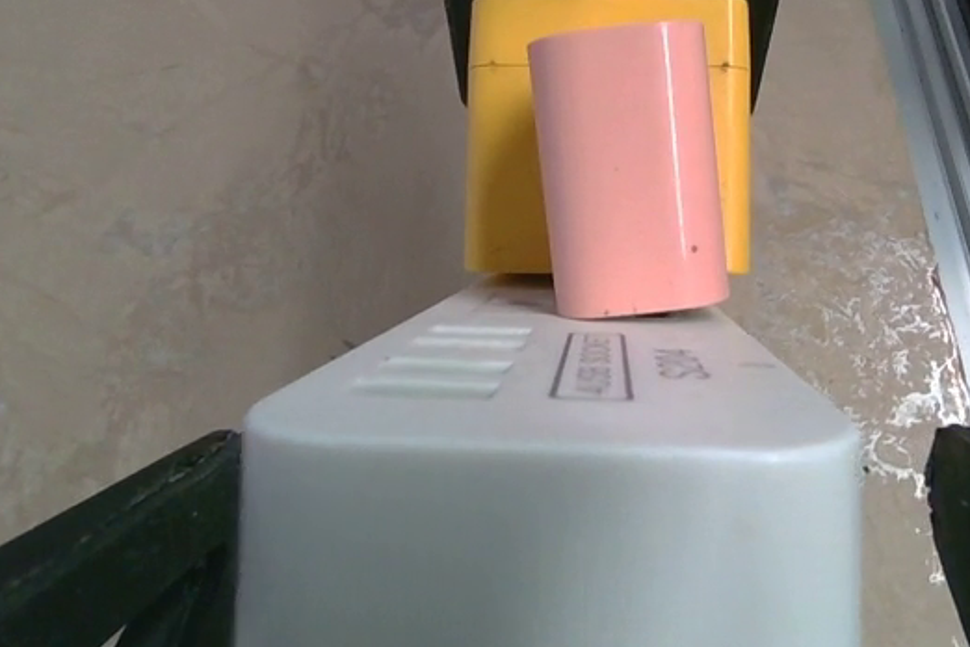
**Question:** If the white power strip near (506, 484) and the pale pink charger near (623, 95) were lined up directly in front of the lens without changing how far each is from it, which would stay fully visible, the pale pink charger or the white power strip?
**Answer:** the white power strip

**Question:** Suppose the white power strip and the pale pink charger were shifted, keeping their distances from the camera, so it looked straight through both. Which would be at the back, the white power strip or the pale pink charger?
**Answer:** the pale pink charger

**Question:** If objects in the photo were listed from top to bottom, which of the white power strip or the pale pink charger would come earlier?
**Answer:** the pale pink charger

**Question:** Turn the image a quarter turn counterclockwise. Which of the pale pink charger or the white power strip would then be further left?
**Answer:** the pale pink charger

